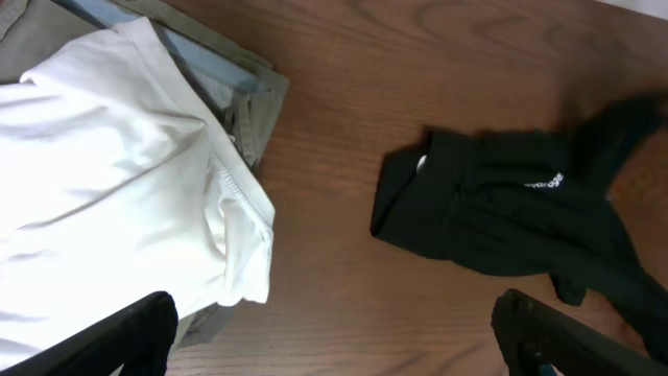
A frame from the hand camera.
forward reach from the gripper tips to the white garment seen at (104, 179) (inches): 5.3
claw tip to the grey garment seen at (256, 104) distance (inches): 8.4
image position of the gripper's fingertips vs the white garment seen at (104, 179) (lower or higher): lower
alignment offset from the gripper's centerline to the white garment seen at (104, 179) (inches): left 6.1; down 0.9
